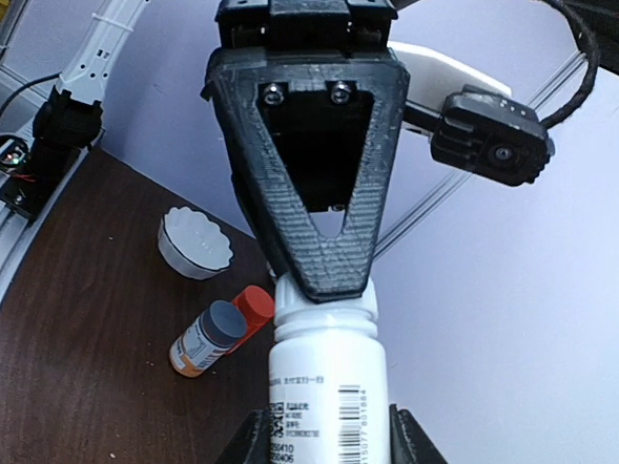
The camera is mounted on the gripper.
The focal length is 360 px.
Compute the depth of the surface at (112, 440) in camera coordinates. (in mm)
283 millimetres
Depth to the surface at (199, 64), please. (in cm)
58.6 centimetres
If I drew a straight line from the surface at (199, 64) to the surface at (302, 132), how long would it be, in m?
0.571 metres
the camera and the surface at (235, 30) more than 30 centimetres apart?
no
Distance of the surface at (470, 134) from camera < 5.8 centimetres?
no
